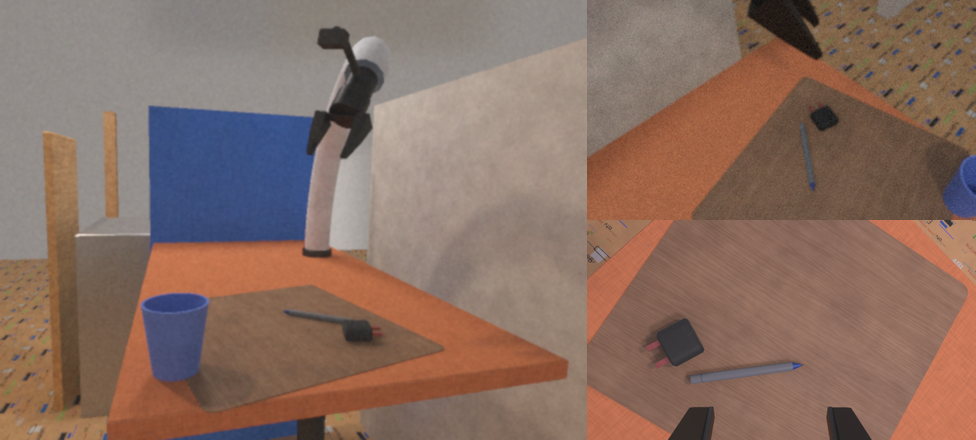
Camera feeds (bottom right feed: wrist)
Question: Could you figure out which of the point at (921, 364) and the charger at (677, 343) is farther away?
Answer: The point at (921, 364).

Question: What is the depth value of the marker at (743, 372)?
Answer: Roughly 41.4 cm.

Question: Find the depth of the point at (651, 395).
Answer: Roughly 41.0 cm.

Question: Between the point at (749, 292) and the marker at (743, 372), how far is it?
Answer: Roughly 10.0 cm.

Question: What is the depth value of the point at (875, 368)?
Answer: Roughly 44.7 cm.

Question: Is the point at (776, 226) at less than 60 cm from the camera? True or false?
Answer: True.

